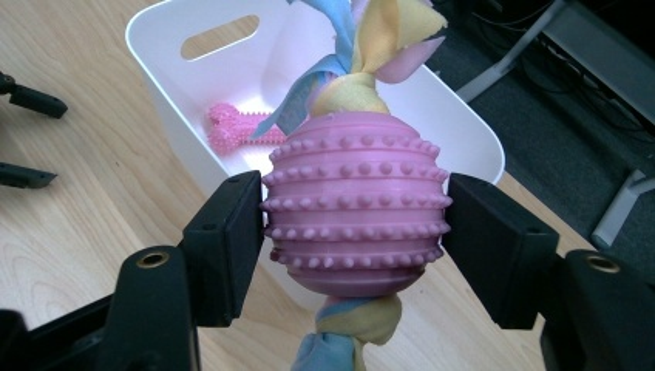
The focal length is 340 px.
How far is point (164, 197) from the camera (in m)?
0.33
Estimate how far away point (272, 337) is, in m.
0.30
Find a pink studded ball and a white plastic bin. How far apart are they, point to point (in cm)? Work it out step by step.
Pink studded ball: pixel (356, 203), depth: about 7.8 cm
White plastic bin: pixel (244, 74), depth: about 36.5 cm
Difference across the image: about 15.7 cm
Depth difference = 36.5 - 7.8 = 28.7 cm
Total distance = sqrt(difference across the image^2 + depth difference^2) = sqrt(15.7^2 + 28.7^2) = 32.7 cm
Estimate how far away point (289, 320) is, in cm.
30.5
